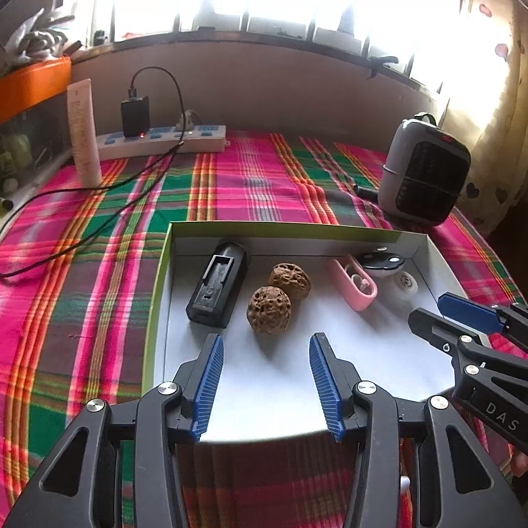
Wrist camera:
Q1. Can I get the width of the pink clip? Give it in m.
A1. 0.026 metres

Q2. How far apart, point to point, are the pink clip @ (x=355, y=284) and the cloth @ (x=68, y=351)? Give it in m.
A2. 0.225 metres

